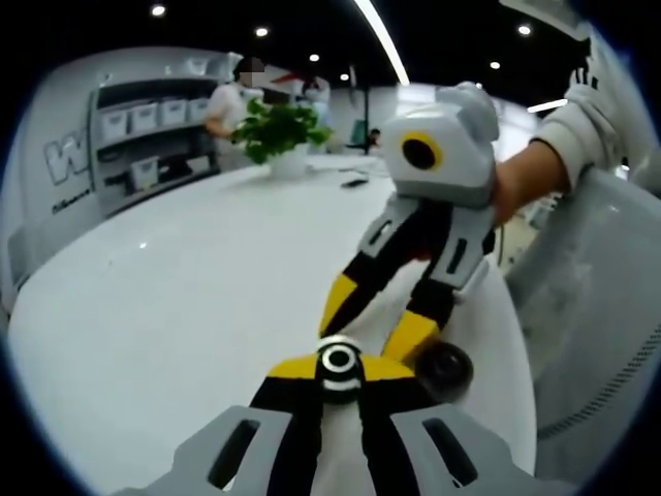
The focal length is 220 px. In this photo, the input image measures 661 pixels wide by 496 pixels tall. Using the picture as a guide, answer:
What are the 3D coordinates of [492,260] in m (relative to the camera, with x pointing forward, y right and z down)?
(0.256, 0.223, 0.011)

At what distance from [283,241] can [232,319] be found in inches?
6.04

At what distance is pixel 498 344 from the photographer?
0.450 feet

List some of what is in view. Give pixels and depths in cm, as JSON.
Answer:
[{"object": "wheel", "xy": [338, 362], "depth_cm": 11.8}]

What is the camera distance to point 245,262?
0.829ft

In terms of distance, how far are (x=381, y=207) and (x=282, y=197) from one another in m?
0.24

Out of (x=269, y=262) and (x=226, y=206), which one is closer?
(x=269, y=262)

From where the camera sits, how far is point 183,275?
8.90 inches

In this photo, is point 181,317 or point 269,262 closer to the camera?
point 181,317

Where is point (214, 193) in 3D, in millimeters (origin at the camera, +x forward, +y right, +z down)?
(623, -397, -194)

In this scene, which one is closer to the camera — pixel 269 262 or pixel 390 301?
pixel 390 301

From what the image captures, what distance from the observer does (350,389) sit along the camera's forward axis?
0.348 feet

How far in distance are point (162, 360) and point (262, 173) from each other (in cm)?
96.8

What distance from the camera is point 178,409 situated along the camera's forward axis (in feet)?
0.29

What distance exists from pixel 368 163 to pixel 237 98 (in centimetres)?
108.9

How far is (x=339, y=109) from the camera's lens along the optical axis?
14.382ft

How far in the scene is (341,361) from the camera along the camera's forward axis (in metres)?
0.12

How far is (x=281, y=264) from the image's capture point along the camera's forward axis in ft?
0.83
